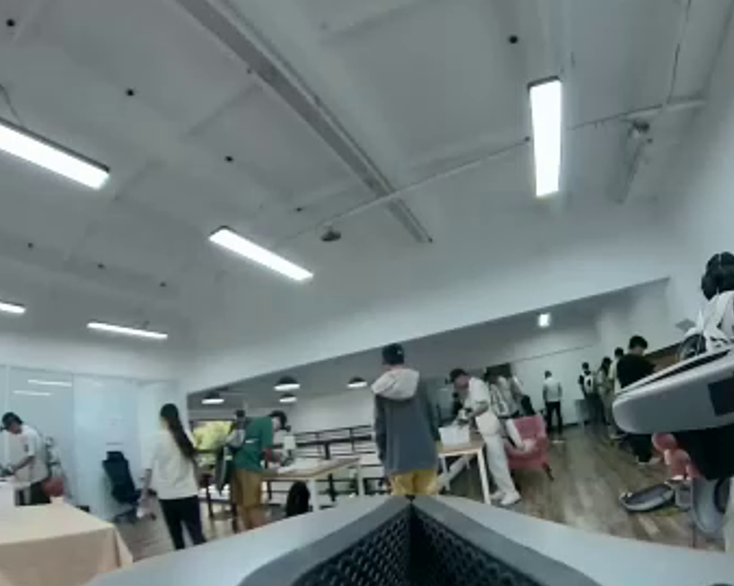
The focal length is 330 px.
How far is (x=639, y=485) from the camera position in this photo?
2.311m

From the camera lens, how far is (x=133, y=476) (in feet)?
15.161

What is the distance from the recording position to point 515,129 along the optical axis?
2654 mm

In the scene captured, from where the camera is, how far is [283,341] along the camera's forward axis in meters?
4.991

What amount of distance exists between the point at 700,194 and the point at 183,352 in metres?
8.149

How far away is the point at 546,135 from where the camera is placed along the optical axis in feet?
6.303

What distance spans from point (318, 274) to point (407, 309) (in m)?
1.545

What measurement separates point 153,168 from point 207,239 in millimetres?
1346

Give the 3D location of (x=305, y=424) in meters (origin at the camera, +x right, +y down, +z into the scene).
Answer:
(-1.268, 2.570, 6.158)

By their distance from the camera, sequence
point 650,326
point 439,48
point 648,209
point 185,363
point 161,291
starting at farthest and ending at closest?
point 185,363
point 161,291
point 650,326
point 648,209
point 439,48

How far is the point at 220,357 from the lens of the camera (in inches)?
220.79

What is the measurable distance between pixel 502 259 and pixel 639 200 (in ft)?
6.157

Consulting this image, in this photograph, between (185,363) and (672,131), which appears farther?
(185,363)

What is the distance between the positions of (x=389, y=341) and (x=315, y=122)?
8.837 ft

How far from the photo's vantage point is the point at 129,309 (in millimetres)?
5265

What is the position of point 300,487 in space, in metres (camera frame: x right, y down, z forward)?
(-0.940, 2.552, 3.905)

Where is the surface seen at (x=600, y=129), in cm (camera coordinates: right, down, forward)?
(209.9, -160.2, 248.0)

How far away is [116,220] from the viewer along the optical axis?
3.481m

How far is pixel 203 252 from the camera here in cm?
443.1

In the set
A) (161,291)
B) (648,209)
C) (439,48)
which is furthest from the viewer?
(161,291)

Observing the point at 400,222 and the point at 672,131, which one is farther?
the point at 400,222

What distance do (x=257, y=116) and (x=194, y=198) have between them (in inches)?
52.37

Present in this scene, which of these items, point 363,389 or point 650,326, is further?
point 363,389
